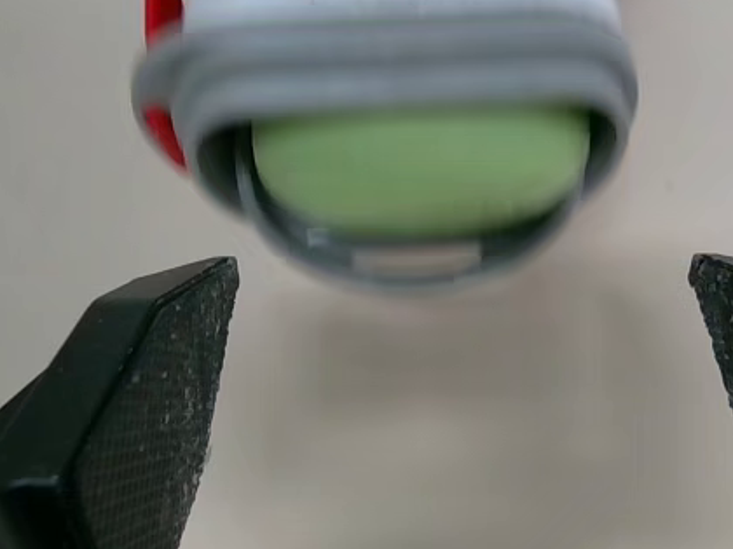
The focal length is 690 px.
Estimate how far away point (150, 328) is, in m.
0.072
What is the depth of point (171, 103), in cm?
8.7
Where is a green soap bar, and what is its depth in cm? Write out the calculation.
Pixel: (442, 175)
Endpoints: (263, 178), (582, 170)
Size in pixels = √((582 − 263)² + (178 − 170)²) = 319 px
True size ≈ 4.2 cm
Distance from the camera = focal length × true size / size in pixels = 690 × 4.2 / 319 = 9.1 cm
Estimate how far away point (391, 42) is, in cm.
8.3
